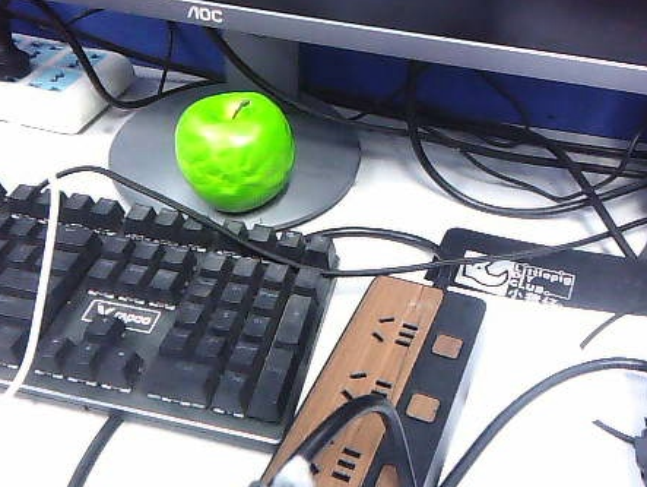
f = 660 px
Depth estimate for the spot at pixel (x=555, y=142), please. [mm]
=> It's about 522 millimeters away.
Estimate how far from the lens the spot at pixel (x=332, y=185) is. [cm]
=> About 49.8 centimeters from the camera.
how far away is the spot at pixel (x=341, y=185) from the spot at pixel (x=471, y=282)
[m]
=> Straight line: 0.125 meters.
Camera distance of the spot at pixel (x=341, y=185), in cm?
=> Around 49.9 centimeters.
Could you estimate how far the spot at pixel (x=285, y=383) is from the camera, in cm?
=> It's roughly 33.7 centimeters from the lens.
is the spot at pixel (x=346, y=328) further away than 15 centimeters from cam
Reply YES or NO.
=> YES
